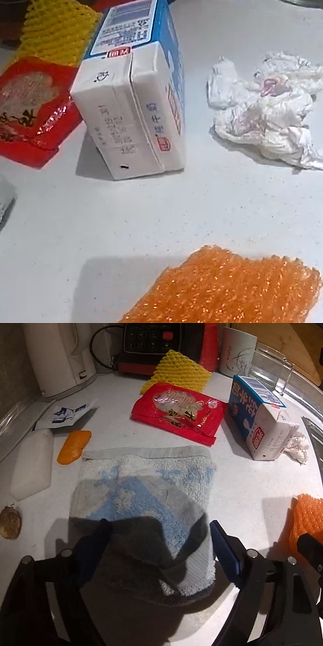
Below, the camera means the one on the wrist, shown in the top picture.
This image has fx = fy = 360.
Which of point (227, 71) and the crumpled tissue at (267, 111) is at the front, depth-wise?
the crumpled tissue at (267, 111)
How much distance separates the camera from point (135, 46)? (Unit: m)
around 0.169 m
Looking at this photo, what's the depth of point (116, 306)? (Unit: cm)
around 14.6 cm
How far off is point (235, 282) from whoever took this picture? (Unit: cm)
around 11.8 cm
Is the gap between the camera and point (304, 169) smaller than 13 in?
yep
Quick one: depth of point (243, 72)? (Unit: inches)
around 10.0 in
